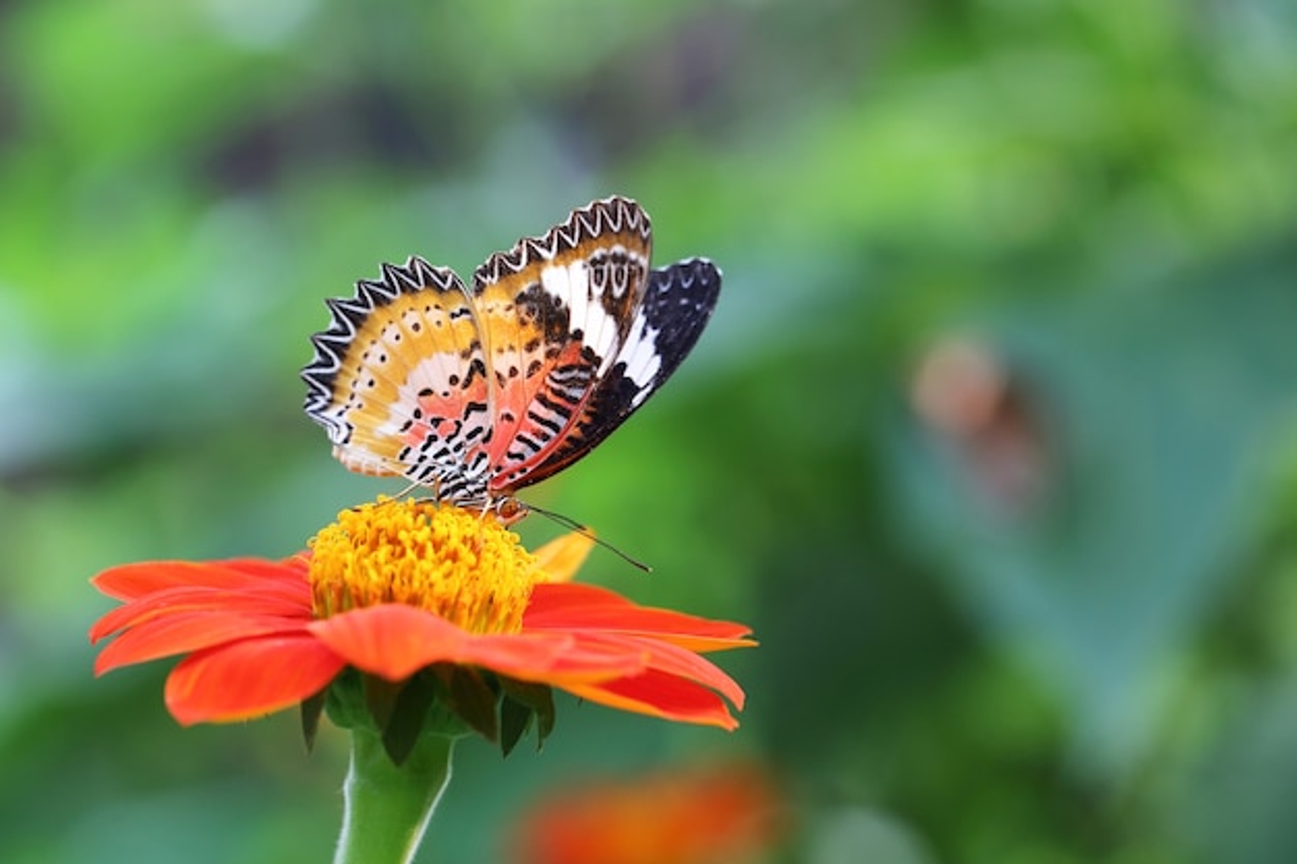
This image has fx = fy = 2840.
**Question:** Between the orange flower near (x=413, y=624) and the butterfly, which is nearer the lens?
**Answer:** The orange flower is closer to the camera.

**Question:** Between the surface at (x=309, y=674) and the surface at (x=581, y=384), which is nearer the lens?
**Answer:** The surface at (x=309, y=674) is closer to the camera.

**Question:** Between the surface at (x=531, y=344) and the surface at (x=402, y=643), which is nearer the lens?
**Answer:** The surface at (x=402, y=643) is closer to the camera.

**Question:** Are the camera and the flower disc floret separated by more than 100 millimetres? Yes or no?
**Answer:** Yes

